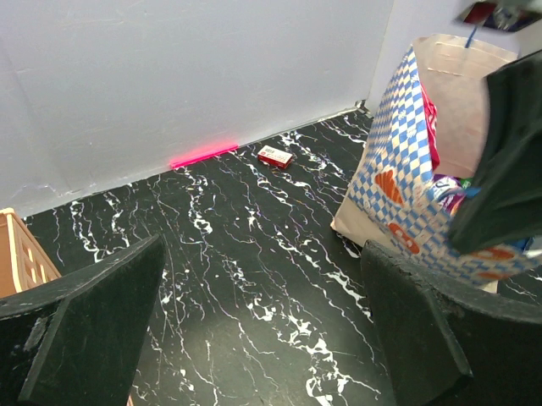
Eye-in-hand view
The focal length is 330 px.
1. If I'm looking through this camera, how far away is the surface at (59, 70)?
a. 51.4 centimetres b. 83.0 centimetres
a.
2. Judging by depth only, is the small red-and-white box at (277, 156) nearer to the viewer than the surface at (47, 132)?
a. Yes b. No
b.
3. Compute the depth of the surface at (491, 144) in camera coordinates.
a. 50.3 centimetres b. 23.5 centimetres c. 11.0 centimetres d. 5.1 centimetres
b.
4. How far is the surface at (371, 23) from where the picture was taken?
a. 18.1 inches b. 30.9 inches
b.
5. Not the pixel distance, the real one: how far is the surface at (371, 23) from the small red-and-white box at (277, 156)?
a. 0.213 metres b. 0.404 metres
b.
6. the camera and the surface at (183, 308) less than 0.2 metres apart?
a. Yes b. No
b.
